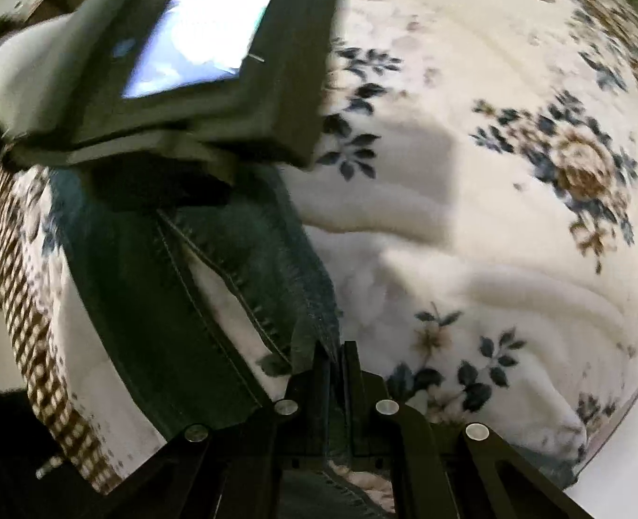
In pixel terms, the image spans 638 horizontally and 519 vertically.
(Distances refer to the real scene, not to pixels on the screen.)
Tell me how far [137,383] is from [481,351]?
21.8cm

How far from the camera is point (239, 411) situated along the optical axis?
0.15 m

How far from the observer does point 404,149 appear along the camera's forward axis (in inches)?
5.77

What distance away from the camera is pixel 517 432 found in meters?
0.12

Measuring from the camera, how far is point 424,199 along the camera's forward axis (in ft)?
0.47

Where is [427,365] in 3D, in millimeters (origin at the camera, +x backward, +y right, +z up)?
(-136, 56, -55)

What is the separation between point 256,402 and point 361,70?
210 mm

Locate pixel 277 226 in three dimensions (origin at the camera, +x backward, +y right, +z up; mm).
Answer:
(-139, -20, 16)

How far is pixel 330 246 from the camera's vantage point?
151 mm

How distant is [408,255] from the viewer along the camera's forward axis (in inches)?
5.60

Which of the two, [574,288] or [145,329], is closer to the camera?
[574,288]

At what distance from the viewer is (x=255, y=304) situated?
14.2cm

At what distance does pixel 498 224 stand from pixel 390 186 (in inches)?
2.50

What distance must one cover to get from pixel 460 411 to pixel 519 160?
0.15 m

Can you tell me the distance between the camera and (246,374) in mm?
153

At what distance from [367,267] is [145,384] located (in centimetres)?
16.4

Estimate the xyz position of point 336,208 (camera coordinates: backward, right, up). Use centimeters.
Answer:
(-15.0, 0.9, 2.7)

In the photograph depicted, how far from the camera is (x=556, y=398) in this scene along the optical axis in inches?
4.49

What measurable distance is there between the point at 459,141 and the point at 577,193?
0.287 feet
